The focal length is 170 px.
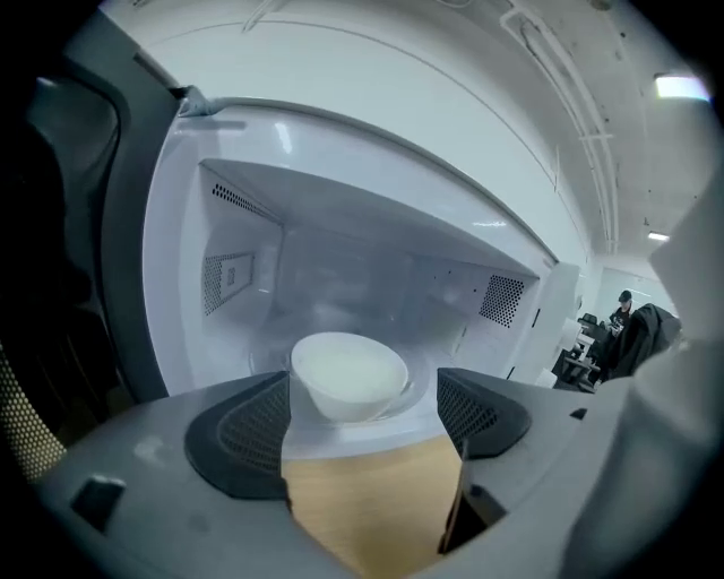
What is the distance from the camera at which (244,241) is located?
173 millimetres

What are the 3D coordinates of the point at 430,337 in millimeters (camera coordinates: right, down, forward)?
(120, 89, 291)

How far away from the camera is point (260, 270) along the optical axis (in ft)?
0.830

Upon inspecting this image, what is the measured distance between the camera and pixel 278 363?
17.5cm

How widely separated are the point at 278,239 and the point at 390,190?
10.16 inches

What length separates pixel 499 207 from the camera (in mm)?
102

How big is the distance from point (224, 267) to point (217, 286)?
0.021 m

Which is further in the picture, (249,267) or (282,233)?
(282,233)

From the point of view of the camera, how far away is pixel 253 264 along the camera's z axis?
8.79 inches

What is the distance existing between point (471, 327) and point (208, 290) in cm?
31.1

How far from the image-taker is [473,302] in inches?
8.61

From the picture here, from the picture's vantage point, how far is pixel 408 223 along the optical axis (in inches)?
4.92

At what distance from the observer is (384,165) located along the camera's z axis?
76mm

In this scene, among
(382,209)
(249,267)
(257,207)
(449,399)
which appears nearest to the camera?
(449,399)

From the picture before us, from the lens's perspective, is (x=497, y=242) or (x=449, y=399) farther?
(x=497, y=242)

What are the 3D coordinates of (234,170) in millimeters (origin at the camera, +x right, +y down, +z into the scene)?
(-81, -75, 79)

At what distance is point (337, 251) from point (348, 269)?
43 millimetres
